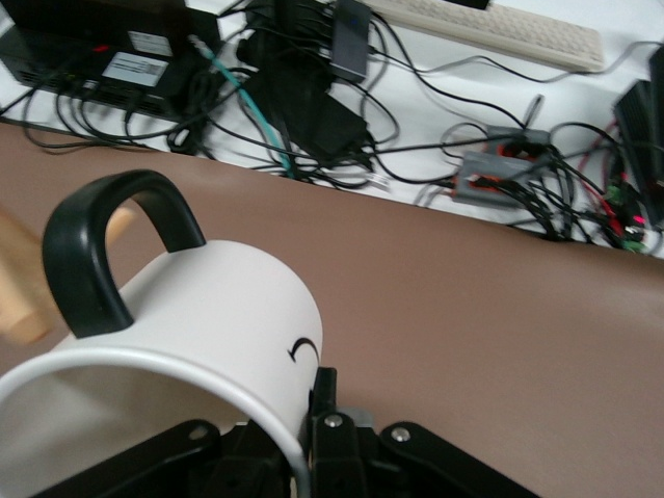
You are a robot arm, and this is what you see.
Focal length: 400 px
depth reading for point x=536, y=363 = 18.2 in
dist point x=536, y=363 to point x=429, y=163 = 11.9 in
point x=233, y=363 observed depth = 4.0 in
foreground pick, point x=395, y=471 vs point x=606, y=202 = point x=395, y=471
